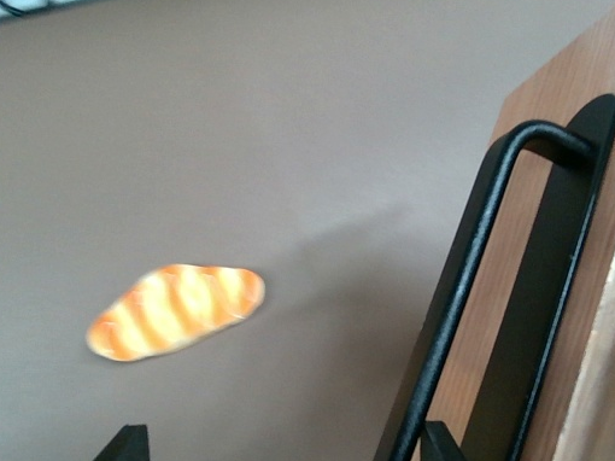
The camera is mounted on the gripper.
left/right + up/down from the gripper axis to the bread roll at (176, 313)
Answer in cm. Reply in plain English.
To center the bread roll at (176, 313) on the tool axis, the gripper moves 9.7 cm to the left and 2.6 cm down.

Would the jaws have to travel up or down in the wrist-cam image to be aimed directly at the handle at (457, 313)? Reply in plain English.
As shown by the wrist cam, the gripper reaches the handle at (457, 313) in aim by moving up.

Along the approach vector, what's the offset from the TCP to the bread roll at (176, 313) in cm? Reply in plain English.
Ignoring sideways offset, the bread roll at (176, 313) is ahead of the fingertips along the gripper's pointing direction by 20.9 cm.

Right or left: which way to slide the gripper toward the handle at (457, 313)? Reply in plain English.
To reach the handle at (457, 313), the hand has to go right.

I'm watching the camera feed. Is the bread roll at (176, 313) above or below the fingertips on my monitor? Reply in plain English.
In the frame, the bread roll at (176, 313) is above the fingertips.

